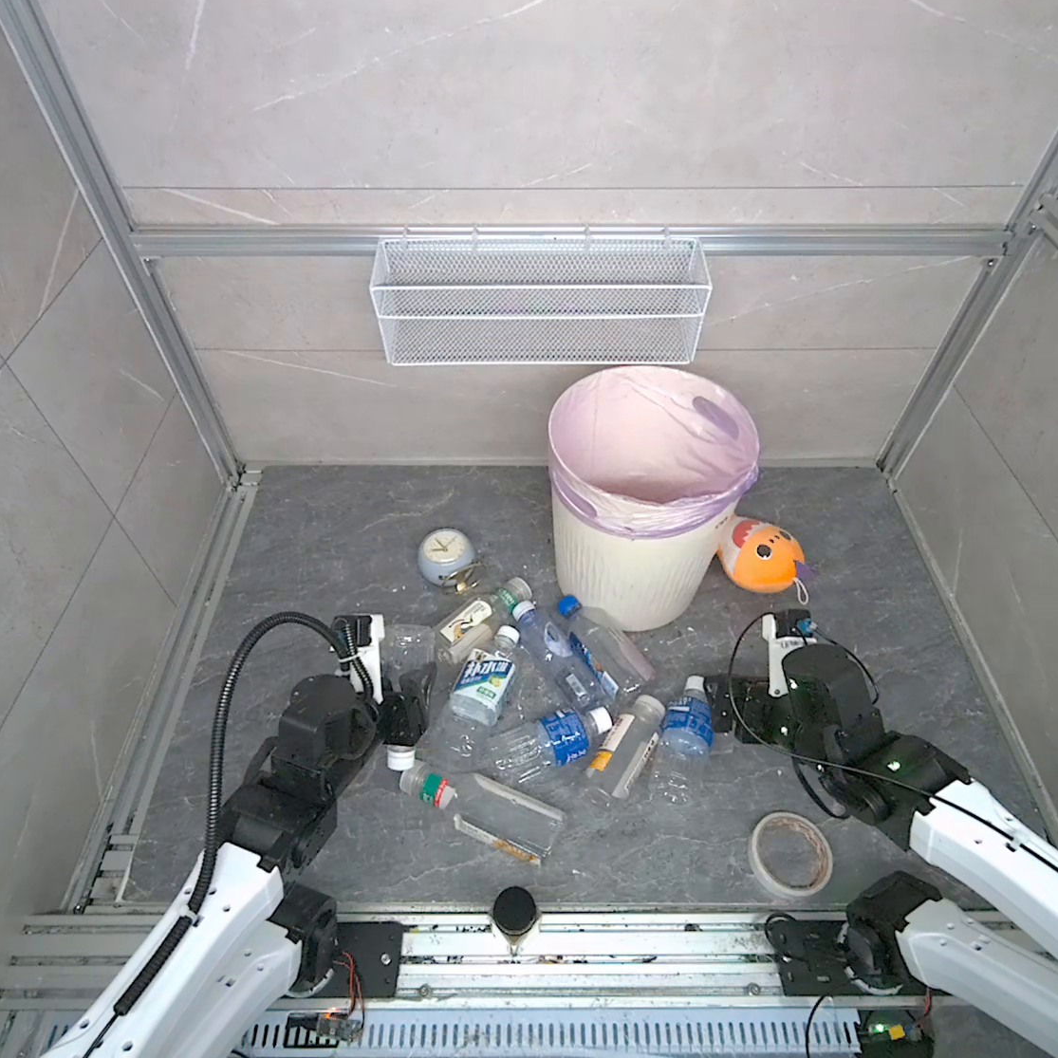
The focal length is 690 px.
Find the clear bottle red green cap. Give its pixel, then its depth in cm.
(499, 815), 85.2 cm
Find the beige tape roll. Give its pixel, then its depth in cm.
(788, 853), 82.8 cm
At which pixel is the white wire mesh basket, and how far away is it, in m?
(432, 310), 0.898 m
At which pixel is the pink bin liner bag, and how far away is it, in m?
(640, 453), 1.034 m
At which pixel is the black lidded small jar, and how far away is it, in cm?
(513, 908), 70.5 cm
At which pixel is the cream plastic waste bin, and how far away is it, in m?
(640, 581), 0.899 m
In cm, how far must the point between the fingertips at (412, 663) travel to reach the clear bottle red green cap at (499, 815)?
22.3
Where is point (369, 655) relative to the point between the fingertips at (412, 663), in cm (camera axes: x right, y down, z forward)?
-2.8, -2.8, -9.7
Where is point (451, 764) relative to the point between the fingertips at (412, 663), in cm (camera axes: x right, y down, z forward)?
3.7, 14.4, 7.3
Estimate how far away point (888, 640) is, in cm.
101.5
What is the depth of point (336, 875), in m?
0.815
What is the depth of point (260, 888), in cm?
53.2
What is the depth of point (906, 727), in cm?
92.9
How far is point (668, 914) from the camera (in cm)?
78.9
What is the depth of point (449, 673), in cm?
96.9
